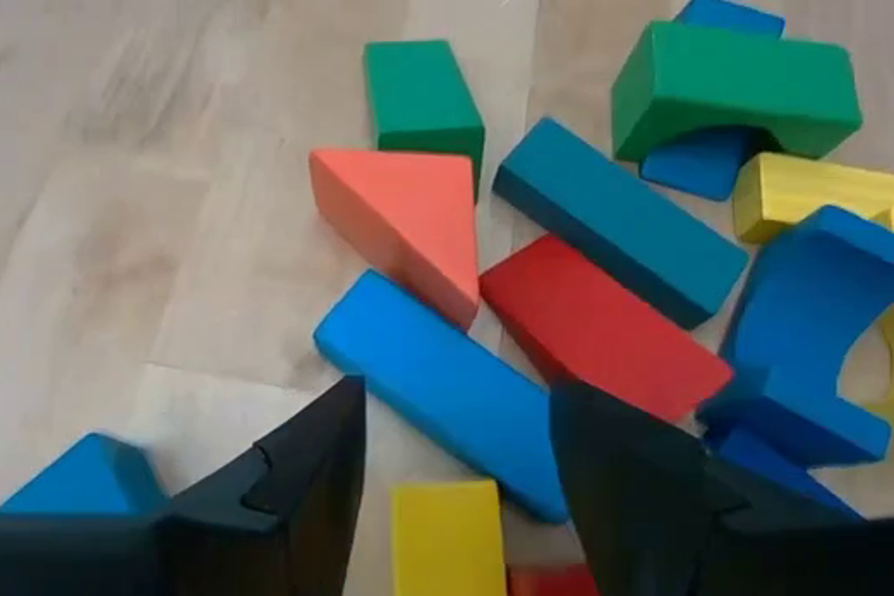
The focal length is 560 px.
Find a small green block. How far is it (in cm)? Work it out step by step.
Location: (428, 98)
Edges: (375, 128), (479, 114)
Apparent span = sqrt((479 - 375)^2 + (128 - 114)^2) = 105 px
True span ≈ 3.0 cm
Distance from the camera = focal length * true span / apparent span = 560 * 3.0 / 105 = 16.0 cm
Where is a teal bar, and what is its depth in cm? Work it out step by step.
Location: (620, 217)
Edges: (514, 147), (725, 297)
Apparent span = sqrt((725 - 514)^2 + (297 - 147)^2) = 259 px
True span ≈ 7.2 cm
Distance from the camera = focal length * true span / apparent span = 560 * 7.2 / 259 = 15.6 cm
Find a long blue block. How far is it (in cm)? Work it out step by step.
Location: (443, 394)
Edges: (429, 439), (491, 354)
Apparent span = sqrt((491 - 429)^2 + (439 - 354)^2) = 105 px
True span ≈ 2.6 cm
Distance from the camera = focal length * true span / apparent span = 560 * 2.6 / 105 = 13.9 cm
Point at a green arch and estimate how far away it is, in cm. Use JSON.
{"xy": [733, 86], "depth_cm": 15.6}
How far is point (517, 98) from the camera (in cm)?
18.6
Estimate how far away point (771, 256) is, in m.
0.158
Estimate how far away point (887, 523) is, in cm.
4.0
